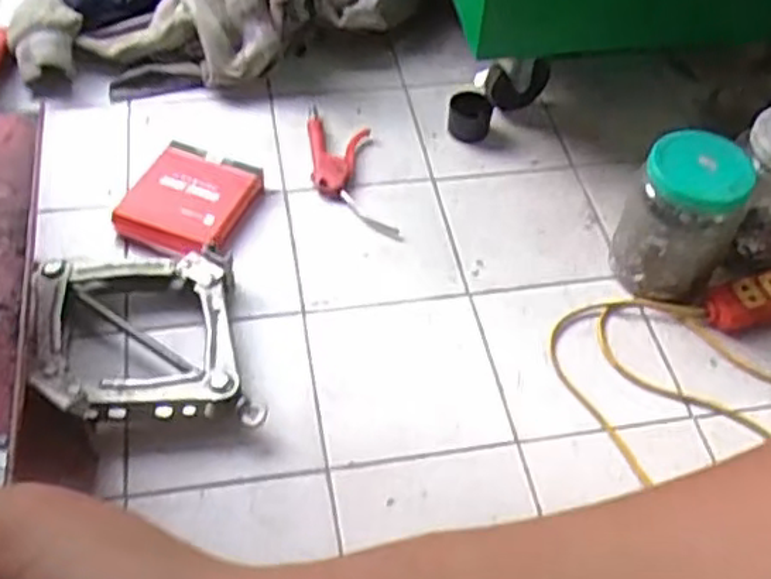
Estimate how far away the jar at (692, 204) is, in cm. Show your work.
Edge pixels: (720, 135), (644, 298)
Actual size ≈ 20.5 cm
Size in the image = √((720 - 644)² + (298 - 135)²) = 180 px
Focal length ≈ 830 px
Distance from the camera = focal length × actual size / size in the image = 830 × 20.5 / 180 = 94.5 cm
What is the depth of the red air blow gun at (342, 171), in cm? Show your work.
Edge pixels: (312, 107), (401, 240)
Actual size ≈ 20.8 cm
Size in the image = √((401 - 312)² + (240 - 107)²) = 160 px
Distance from the camera = focal length × actual size / size in the image = 830 × 20.8 / 160 = 107.9 cm
